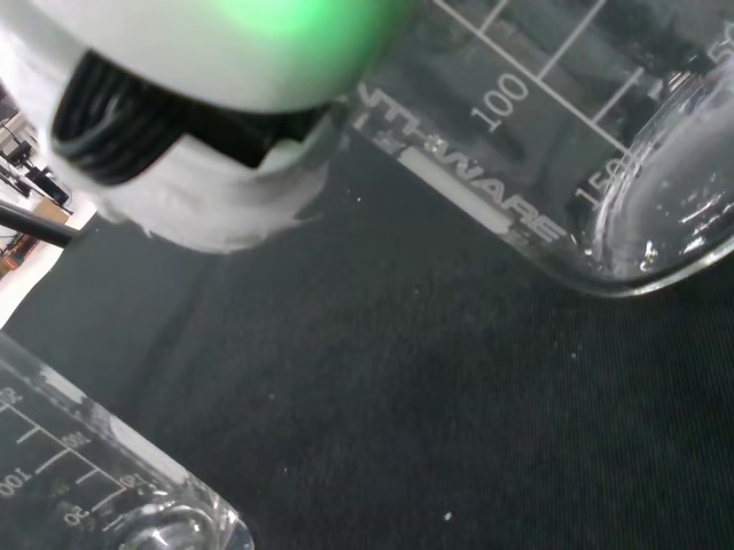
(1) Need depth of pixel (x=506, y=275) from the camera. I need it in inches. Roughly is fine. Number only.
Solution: 7
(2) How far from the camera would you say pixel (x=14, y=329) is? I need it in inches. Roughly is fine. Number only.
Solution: 18
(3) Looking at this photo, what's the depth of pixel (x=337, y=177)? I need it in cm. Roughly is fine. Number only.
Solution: 30
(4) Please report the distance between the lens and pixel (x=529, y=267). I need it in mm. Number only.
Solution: 170
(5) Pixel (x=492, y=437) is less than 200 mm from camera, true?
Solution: Yep
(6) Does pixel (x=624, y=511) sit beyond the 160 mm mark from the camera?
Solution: Nope
